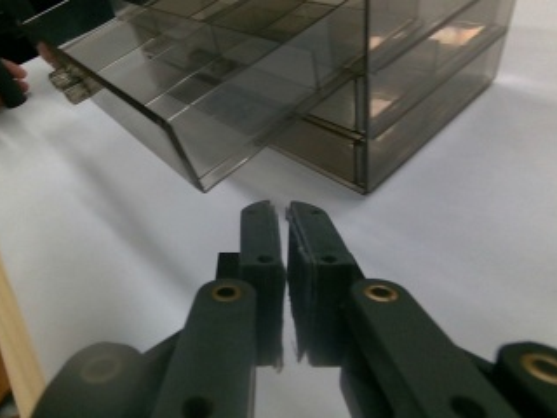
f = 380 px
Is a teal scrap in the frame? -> No
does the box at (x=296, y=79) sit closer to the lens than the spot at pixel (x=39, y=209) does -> Yes
